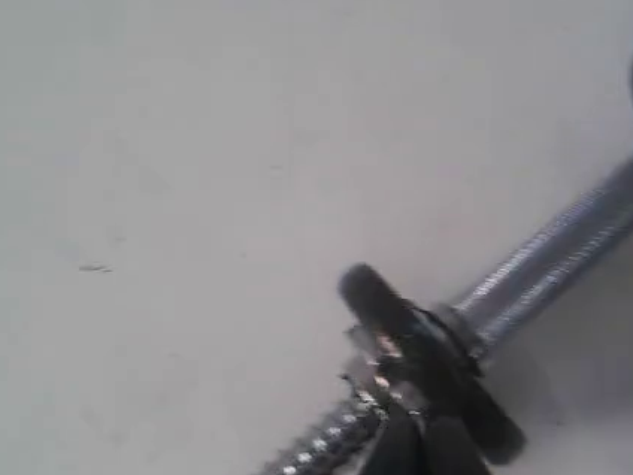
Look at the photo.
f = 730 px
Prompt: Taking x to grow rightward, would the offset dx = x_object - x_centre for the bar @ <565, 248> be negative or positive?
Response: positive

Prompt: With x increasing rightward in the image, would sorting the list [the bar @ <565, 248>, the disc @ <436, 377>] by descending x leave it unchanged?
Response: yes

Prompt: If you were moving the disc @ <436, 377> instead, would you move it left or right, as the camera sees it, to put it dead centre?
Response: left

